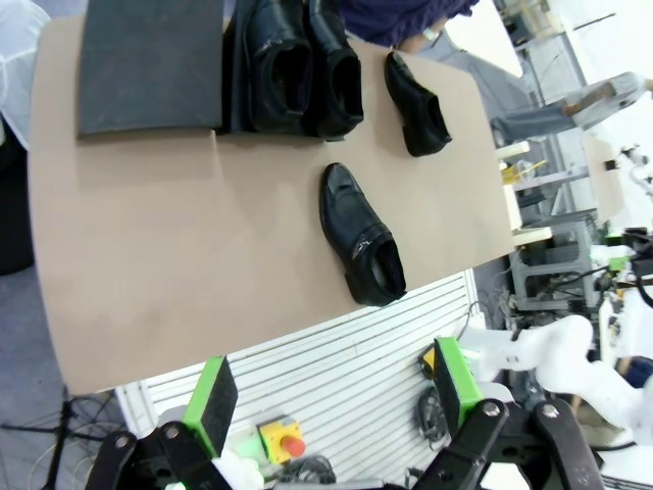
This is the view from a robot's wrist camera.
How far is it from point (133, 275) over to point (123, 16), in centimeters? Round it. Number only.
37
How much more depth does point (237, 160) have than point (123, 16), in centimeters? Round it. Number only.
20
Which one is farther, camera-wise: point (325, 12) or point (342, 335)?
point (342, 335)
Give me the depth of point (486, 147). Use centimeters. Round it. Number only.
105
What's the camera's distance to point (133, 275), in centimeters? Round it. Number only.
48
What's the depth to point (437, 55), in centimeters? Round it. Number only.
251
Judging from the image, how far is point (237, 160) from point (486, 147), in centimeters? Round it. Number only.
80
